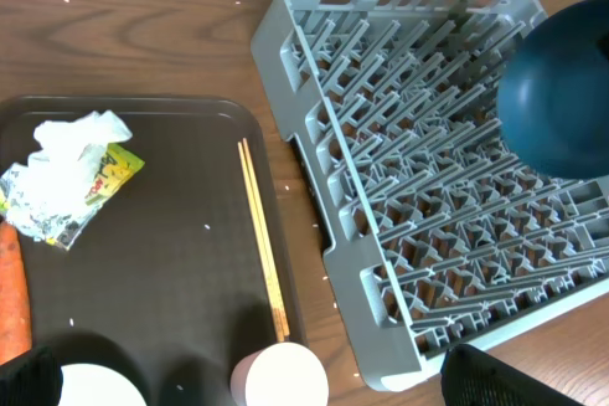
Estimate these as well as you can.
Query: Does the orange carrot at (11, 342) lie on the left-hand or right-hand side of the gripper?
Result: That's left.
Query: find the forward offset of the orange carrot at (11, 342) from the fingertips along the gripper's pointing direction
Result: Something like 0.188 meters.
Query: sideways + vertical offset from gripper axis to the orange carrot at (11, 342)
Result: It's 0.204 meters left and 0.166 meters down.
